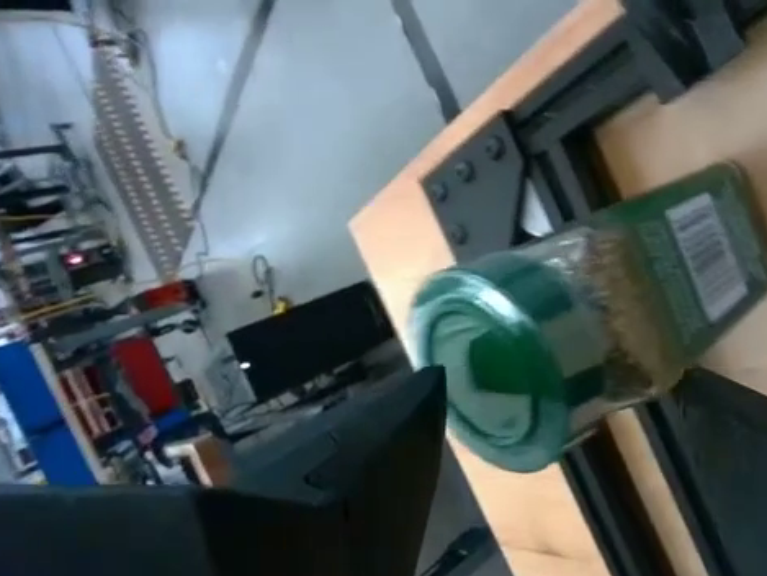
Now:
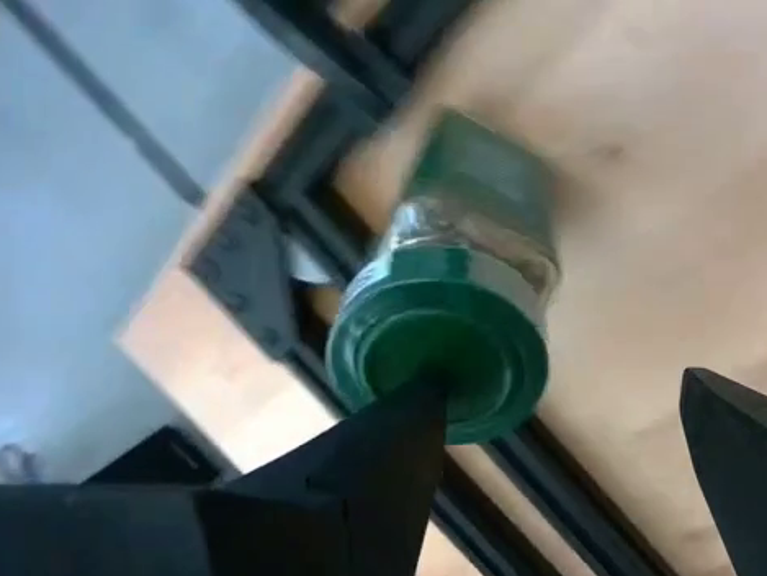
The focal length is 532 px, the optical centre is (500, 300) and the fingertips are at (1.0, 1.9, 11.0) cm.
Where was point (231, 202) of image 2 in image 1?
[478, 125]
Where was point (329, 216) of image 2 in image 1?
[576, 172]
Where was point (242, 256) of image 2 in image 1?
[474, 188]
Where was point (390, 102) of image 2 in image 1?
[709, 64]
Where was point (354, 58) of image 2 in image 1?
[682, 0]
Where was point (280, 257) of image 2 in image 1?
[517, 200]
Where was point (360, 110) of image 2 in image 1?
[663, 62]
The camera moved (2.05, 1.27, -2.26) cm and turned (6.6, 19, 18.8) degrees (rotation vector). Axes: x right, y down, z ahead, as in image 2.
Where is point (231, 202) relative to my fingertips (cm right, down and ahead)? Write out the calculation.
In image 1: (478, 125)
Lens distortion: small, but the parallax is too slight for a reliable depth
Estimated depth ≈ 19.7 cm
Right of the camera ≈ -10.1 cm
Down from the camera ≈ -3.7 cm
From the fingertips = (right, down, depth) − fingertips = (-10.1, -3.7, 19.7) − (1.0, 1.9, 11.0) = (-11.1, -5.6, 8.7) cm
If I closed now, would that point be between the fingertips? no
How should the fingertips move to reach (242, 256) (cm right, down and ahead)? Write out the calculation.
In image 1: (474, 188)
Lens distortion: small
Without the rotation = (474, 188) rotated by (-6.6, -19, -18.8) degrees = (264, 289)
Disparity in y = 289 − 256 = 33 px
Pixels from centre = 289 − 300 = -11 px
Depth = (focal length × move down − pixels from centre × move ahead) / disparity = (532 × 1.27 − (-11) × (-2.26)) / 33 = (675.64 − 24.86) / 33 = 650.78 / 33 = 19.7 cm
Right of the camera = (x − centre x) × depth / focal length = (242 − 500) × 19.7 / 532 = -9.6 cm
Down from the camera = (y − centre y) × depth / focal length = (256 − 300) × 19.7 / 532 = -1.6 cm
From the fingertips = (right, down, depth) − fingertips = (-9.6, -1.6, 19.7) − (1.0, 1.9, 11.0) = (-10.6, -3.5, 8.7) cm
If I closed now, would that point be between the fingertips? no
